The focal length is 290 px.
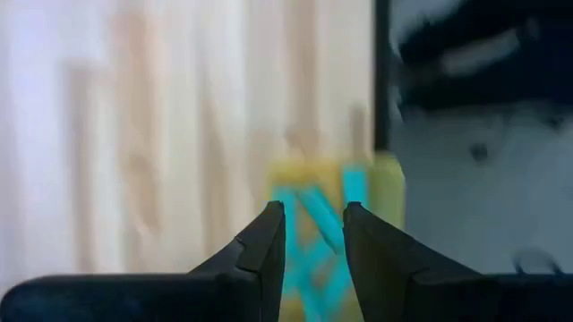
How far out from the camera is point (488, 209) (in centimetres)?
97.4

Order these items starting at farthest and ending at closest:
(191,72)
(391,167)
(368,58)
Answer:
(368,58) → (191,72) → (391,167)

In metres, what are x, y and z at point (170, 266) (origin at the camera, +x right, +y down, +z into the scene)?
(-0.129, 0.113, 0.314)

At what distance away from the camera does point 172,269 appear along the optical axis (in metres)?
0.32

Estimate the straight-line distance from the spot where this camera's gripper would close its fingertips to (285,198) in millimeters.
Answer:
211

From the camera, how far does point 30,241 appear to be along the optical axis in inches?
11.53

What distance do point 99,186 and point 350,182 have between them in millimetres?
261

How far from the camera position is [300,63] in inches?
12.08

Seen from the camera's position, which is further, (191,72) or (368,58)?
(368,58)

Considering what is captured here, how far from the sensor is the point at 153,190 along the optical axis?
11.91 inches

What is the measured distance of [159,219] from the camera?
1.006 feet

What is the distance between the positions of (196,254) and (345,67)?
0.26 metres

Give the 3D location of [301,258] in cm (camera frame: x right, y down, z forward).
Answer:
(1.3, 10.4, 31.7)

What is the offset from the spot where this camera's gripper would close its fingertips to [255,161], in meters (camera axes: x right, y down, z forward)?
(-0.046, -0.022, 0.203)

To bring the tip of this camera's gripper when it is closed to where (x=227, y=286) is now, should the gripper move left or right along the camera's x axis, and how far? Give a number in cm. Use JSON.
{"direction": "left", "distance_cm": 1.8}

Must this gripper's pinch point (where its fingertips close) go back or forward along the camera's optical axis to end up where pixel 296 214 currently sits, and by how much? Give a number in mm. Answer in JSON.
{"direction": "forward", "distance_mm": 211}

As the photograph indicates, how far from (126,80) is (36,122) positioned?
9.6cm

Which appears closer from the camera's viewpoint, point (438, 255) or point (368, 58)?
point (438, 255)

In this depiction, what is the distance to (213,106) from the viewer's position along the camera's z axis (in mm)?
301

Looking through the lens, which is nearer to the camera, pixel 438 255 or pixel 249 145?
pixel 438 255

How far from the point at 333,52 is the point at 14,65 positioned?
0.31 m

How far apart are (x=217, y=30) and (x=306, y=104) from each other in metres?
0.12

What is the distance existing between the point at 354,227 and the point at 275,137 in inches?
9.15

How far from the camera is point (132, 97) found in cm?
29.0

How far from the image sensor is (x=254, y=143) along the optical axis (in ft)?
1.02

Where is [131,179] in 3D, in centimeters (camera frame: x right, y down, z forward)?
(-16.3, 1.6, 29.8)

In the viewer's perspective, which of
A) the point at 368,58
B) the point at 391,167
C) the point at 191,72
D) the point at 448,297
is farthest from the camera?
the point at 368,58
